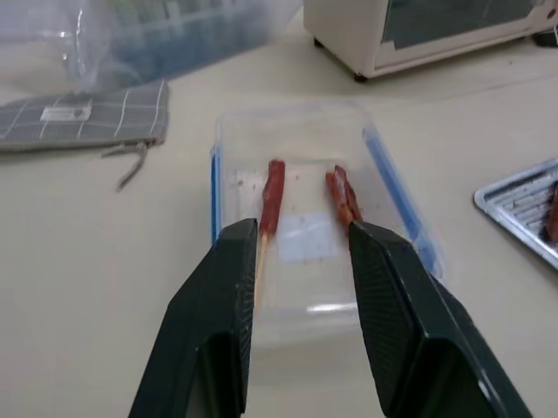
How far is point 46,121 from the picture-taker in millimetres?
409

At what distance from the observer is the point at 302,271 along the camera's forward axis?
27.2 cm

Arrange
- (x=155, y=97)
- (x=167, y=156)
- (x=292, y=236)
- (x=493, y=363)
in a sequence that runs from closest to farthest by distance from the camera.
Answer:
(x=493, y=363)
(x=292, y=236)
(x=167, y=156)
(x=155, y=97)

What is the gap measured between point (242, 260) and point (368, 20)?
1.302 feet

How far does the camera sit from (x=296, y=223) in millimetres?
303

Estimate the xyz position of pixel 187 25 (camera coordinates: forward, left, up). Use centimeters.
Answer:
(51.5, 12.9, 28.1)

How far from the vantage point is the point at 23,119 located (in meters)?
0.41

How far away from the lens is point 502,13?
0.44 m

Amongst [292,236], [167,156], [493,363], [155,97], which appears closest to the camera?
[493,363]

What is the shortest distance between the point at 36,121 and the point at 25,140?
3.4 centimetres

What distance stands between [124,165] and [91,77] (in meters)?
0.17

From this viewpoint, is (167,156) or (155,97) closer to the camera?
(167,156)

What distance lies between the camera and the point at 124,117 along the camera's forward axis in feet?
1.36

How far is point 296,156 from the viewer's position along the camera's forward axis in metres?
0.36

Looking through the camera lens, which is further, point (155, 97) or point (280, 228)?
point (155, 97)

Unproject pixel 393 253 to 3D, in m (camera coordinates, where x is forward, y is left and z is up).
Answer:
(0.072, -0.025, -0.009)

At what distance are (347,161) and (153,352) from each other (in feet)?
1.04

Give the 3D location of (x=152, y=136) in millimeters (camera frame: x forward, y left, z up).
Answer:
(391, 138, 86)

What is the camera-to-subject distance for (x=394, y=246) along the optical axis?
0.246 feet

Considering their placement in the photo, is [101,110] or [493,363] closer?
[493,363]

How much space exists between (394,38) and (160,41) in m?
0.33

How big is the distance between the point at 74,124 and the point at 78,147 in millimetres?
31

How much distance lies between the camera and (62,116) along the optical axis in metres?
0.41
